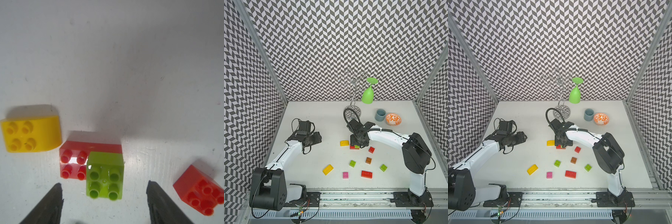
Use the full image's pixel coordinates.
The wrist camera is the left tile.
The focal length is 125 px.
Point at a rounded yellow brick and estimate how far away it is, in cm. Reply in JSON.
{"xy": [30, 134], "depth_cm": 12.5}
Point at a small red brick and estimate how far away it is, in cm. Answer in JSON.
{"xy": [200, 194], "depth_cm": 12.5}
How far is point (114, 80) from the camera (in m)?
0.124
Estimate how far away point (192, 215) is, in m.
0.150
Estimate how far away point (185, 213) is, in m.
0.151
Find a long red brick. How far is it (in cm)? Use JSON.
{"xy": [74, 162], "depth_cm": 12.7}
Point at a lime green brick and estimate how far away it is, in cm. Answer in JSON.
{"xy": [105, 175], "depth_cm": 10.8}
